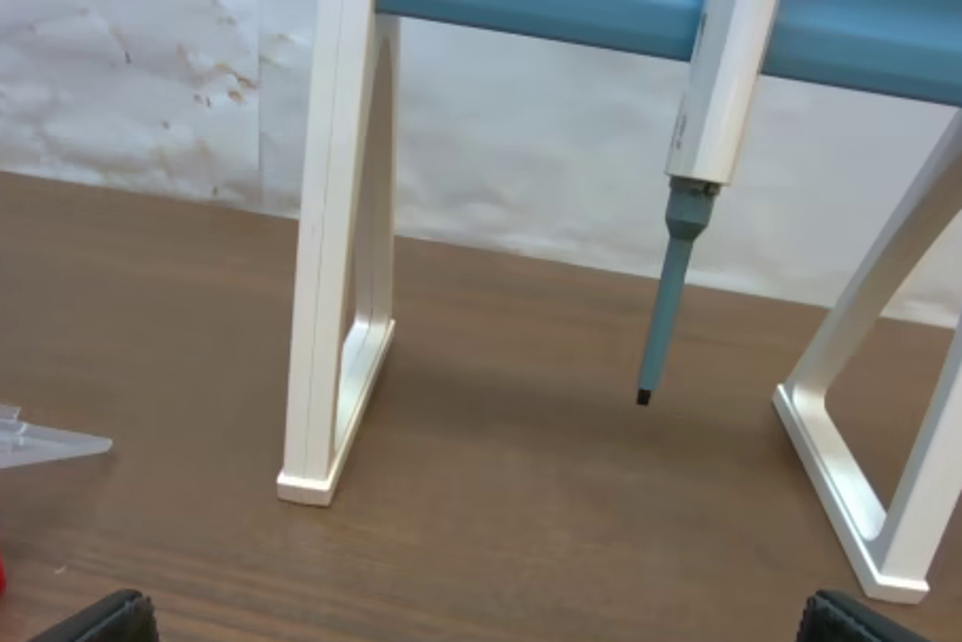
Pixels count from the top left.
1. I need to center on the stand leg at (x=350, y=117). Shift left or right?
The stand leg at (x=350, y=117)? left.
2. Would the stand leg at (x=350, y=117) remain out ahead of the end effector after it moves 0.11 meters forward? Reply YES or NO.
YES
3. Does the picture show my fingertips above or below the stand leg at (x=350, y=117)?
In the picture, the fingertips are below the stand leg at (x=350, y=117).
